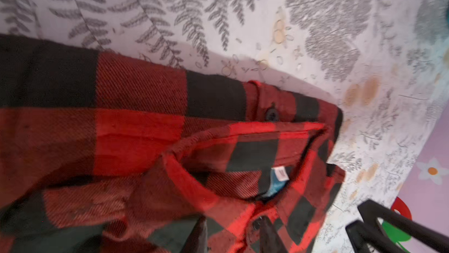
Report the distance the shirt @ (138, 133) lies ahead of the fingertips along the gripper's heading. (Unit: millimetres)
Answer: Around 24 millimetres.
Looking at the image, is the shirt @ (138, 133) situated on the gripper's left or right?
Answer: Left.
In the tool frame, what's the up-or-down component of the offset to the shirt @ (138, 133) from the tool axis in millimetres?
Answer: 37 millimetres up.
